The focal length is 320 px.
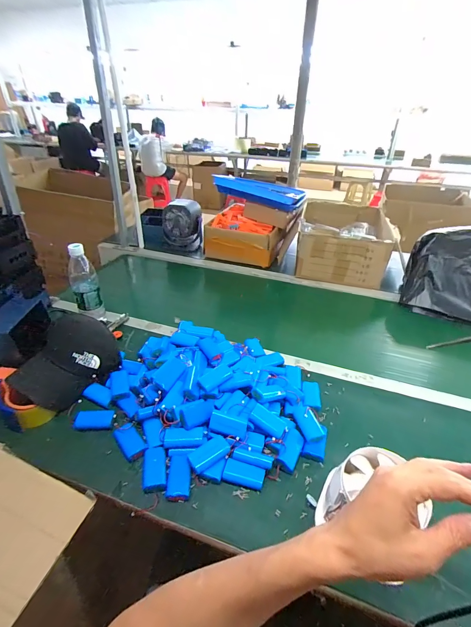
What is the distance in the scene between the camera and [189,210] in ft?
4.089

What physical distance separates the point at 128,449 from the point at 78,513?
0.386ft

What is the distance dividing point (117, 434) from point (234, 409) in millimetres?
214

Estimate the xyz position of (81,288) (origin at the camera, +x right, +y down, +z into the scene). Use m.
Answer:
(-0.391, -0.063, 0.807)

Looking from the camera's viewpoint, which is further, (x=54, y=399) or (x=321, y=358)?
(x=321, y=358)

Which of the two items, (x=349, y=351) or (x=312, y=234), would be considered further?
(x=349, y=351)

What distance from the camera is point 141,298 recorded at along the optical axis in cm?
144.1

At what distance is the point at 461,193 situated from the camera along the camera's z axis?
180.8 cm

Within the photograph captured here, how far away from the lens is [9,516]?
391 mm

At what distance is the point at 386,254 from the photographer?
1.010 m

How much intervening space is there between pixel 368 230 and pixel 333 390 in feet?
2.702

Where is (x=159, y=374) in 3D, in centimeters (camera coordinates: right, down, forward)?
(-14.9, 12.0, 62.3)

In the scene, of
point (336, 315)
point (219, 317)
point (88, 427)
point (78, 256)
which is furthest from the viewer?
point (219, 317)

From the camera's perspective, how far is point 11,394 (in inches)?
22.62

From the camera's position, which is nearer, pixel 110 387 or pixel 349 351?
pixel 110 387

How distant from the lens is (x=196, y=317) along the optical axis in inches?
55.59

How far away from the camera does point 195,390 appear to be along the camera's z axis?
61.6 cm

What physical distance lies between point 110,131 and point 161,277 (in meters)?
0.598

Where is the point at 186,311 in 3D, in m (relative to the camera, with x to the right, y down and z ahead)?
(-0.218, -0.010, 1.410)

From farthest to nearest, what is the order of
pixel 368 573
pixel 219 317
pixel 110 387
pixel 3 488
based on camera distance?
pixel 219 317 > pixel 110 387 > pixel 3 488 > pixel 368 573

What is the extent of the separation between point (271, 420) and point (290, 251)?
89.2 cm

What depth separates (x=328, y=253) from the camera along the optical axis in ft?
3.477

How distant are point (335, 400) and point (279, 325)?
0.697m
